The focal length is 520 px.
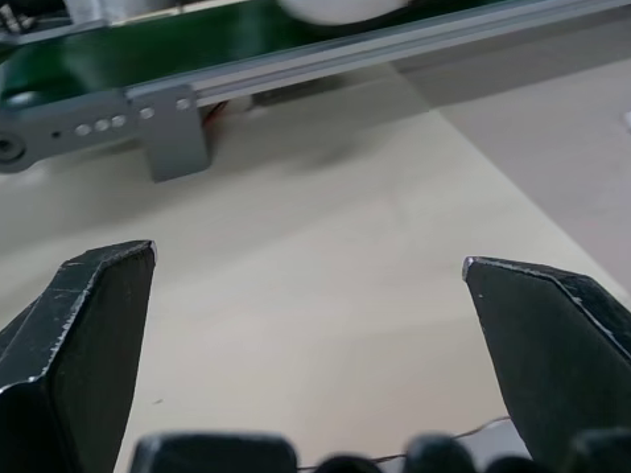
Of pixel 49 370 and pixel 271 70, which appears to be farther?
pixel 271 70

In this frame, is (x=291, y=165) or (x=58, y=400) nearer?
(x=58, y=400)

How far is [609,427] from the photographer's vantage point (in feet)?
0.22

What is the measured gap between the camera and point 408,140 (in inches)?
14.61

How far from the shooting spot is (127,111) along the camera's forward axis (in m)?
0.28

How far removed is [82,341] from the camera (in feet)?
0.21

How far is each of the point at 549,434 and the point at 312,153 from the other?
0.30 m

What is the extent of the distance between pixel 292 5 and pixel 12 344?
0.947 feet

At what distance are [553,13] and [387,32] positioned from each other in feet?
0.37

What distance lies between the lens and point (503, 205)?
326mm

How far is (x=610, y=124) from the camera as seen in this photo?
0.38 metres

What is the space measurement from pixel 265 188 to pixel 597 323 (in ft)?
0.93

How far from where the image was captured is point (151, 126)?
0.955 feet

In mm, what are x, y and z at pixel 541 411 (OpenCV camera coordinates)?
(34, 26, 81)

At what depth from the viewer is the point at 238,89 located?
0.29m

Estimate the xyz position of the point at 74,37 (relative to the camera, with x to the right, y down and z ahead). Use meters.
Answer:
(-0.155, -0.128, 0.324)

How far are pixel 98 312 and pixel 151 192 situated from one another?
28.5 centimetres

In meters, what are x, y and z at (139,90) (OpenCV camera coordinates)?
(-0.097, -0.080, 0.280)

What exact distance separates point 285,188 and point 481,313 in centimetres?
25.0

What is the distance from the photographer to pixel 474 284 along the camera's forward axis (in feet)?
0.34
